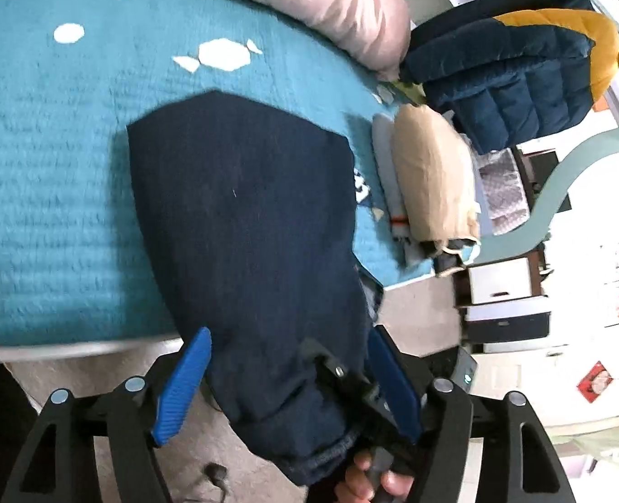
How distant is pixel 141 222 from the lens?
0.598ft

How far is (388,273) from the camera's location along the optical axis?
46.3 centimetres

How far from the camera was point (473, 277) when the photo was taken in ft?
5.825

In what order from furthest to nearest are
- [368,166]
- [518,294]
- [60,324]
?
1. [518,294]
2. [368,166]
3. [60,324]

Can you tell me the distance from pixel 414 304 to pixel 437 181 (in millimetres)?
1194

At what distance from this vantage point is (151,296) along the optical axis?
0.206m

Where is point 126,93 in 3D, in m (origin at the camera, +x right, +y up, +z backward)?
(-0.188, 0.169, -0.210)

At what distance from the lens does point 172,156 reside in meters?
0.176

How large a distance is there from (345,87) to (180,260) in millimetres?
524

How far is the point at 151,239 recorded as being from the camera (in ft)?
0.578

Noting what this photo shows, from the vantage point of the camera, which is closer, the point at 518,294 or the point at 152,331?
the point at 152,331

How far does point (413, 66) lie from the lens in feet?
1.666

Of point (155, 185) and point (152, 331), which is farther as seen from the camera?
point (152, 331)

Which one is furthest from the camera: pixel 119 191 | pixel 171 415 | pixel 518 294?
pixel 518 294

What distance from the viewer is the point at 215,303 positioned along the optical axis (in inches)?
6.78

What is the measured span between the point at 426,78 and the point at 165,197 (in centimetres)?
62.1

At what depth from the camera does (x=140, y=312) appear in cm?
19.7

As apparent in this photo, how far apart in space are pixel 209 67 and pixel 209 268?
0.953 feet

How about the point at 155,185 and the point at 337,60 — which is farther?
the point at 337,60

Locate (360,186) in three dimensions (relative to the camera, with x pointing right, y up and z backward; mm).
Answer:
(87, 109, -453)

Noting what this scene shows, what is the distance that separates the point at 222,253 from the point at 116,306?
107mm

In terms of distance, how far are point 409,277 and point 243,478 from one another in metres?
0.729

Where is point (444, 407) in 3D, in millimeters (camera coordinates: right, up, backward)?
(38, -43, -62)
